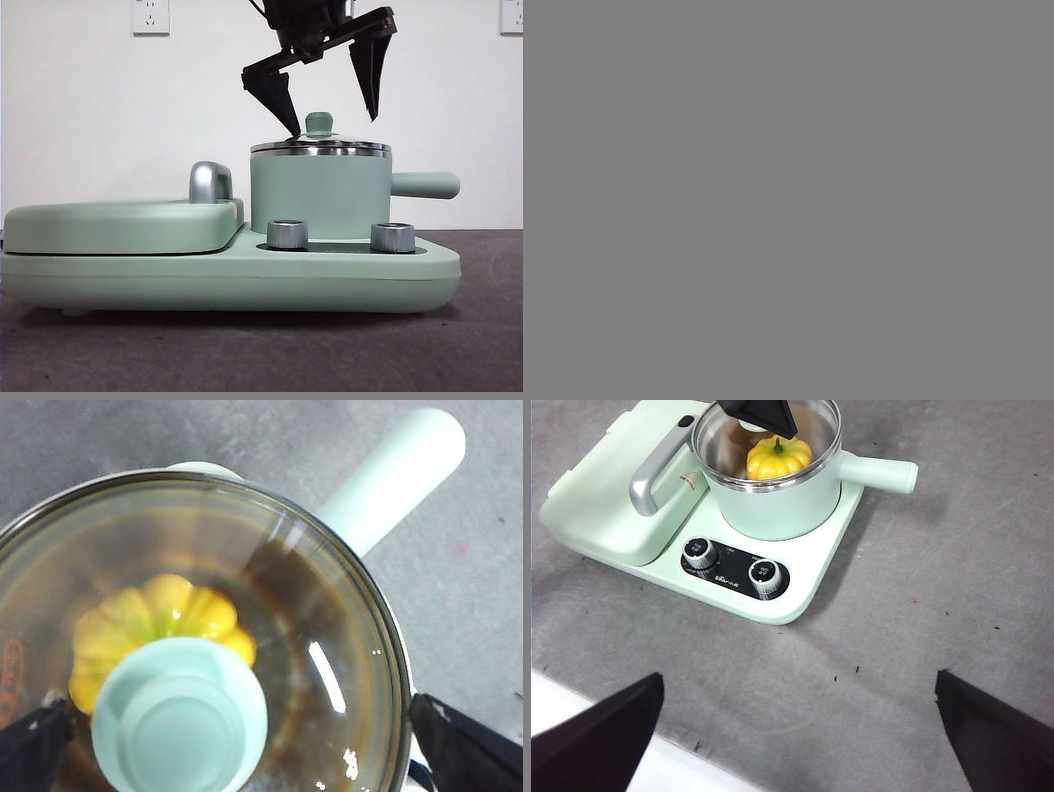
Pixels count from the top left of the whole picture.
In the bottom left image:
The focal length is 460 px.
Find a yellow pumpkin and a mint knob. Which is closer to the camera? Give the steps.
Yellow pumpkin: pixel (163, 615), depth ≈ 15.0 cm
Mint knob: pixel (179, 722), depth ≈ 10.5 cm
Depths: 10.5 < 15.0
Answer: mint knob
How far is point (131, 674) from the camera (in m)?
0.117
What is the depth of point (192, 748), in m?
0.105
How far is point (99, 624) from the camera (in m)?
0.147
